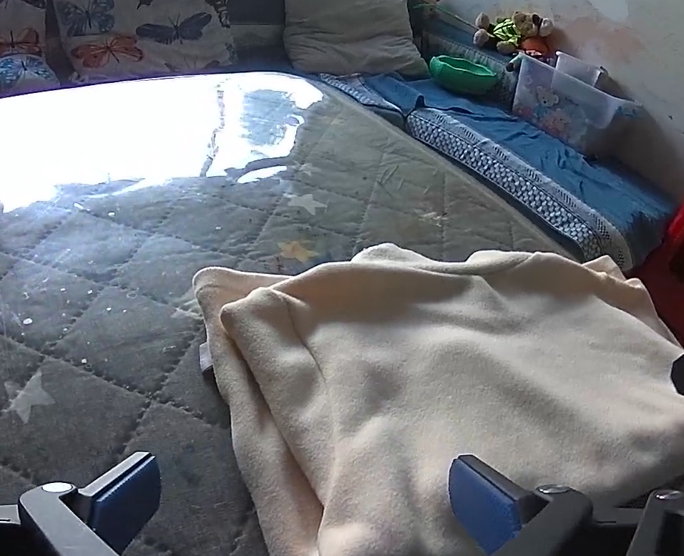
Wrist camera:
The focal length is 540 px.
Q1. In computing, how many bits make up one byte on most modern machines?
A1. Eight bits

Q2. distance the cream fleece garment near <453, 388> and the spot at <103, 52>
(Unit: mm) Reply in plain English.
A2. The segment joining the cream fleece garment near <453, 388> and the spot at <103, 52> has a length of 1644 millimetres.

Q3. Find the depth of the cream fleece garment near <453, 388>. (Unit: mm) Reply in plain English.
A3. From the lens, the cream fleece garment near <453, 388> is about 201 millimetres away.

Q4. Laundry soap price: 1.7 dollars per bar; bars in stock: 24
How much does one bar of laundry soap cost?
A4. One bar of laundry soap costs 1.7 dollars.

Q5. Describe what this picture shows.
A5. Open gripper jaws with blue pads face a folded cream fabric item on a plastic-covered grey quilted surface, with cushions, a green bowl, a plush toy and a clear plastic bin in the background.

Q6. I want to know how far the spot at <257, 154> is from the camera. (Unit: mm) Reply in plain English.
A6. The estimated depth of the spot at <257, 154> from the camera is 390 millimetres.

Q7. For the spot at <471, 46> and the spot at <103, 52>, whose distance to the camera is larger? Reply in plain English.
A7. Of the pair the spot at <471, 46> and the spot at <103, 52>, the one farther out is the spot at <471, 46>.

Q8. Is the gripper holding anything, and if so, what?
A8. Nothing, it looks empty

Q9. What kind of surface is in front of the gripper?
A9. A grey quilted surface under clear plastic

